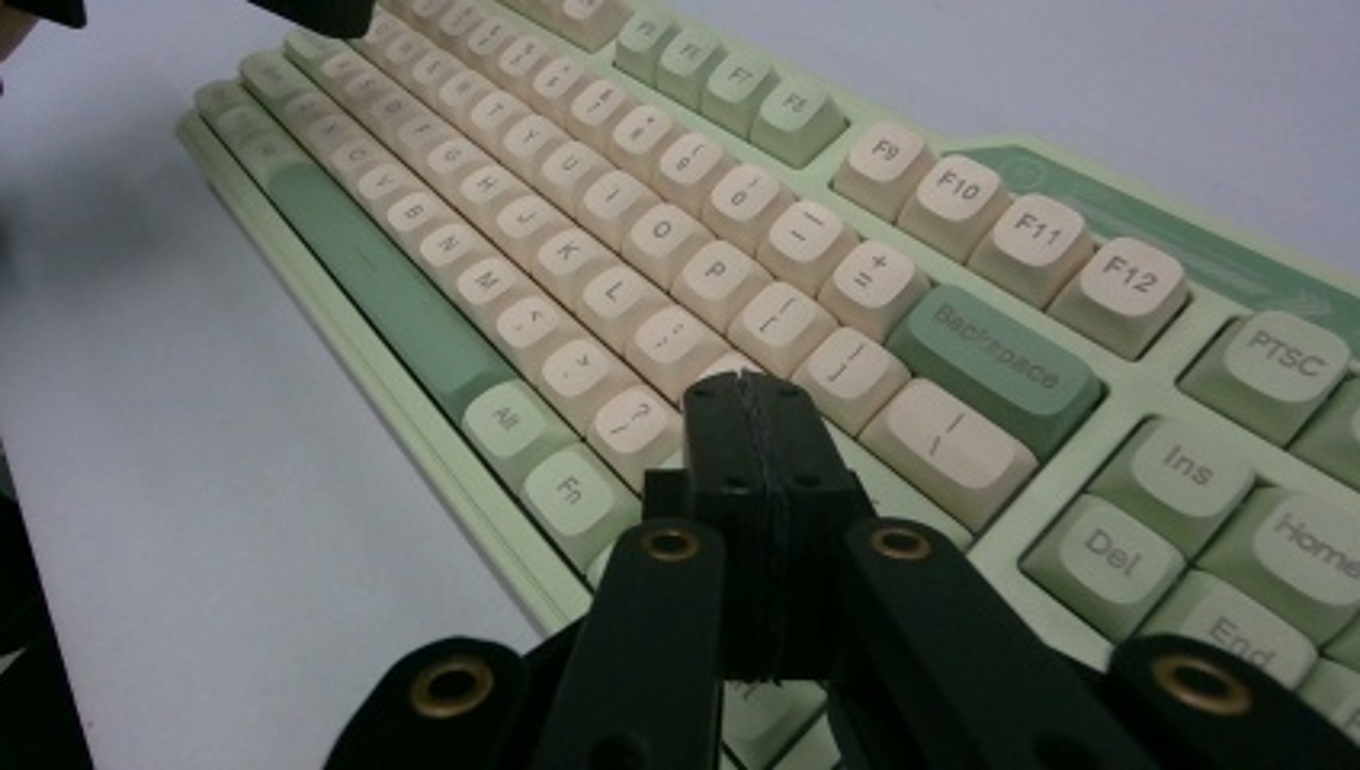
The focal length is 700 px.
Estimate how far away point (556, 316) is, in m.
0.16
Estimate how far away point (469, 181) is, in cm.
19.0
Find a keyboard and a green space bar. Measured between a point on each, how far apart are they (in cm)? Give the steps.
Keyboard: pixel (572, 210), depth ≈ 18.2 cm
Green space bar: pixel (431, 338), depth ≈ 16.6 cm
Gap in the image plane ≈ 4.6 cm
Depth gap = 18.2 - 16.6 = 1.6 cm
Distance = √(gap in the image plane² + depth gap²) = √(4.6² + 1.6²) = 4.9 cm
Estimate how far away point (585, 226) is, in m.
0.18
